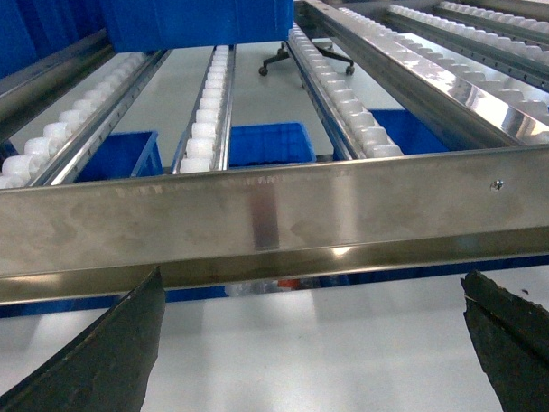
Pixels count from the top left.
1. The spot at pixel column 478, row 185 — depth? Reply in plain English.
From the lens, the spot at pixel column 478, row 185 is about 8.9 inches away.
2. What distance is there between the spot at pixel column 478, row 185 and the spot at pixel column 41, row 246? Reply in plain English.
Taking depth into account, the spot at pixel column 478, row 185 and the spot at pixel column 41, row 246 are 10.9 inches apart.
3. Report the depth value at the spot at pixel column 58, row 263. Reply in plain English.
Seen from the camera, the spot at pixel column 58, row 263 lies at a depth of 9.4 inches.
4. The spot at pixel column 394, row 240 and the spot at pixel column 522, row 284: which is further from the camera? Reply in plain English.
Ranking the spot at pixel column 394, row 240 and the spot at pixel column 522, row 284 by depth, the farther comes out as the spot at pixel column 522, row 284.
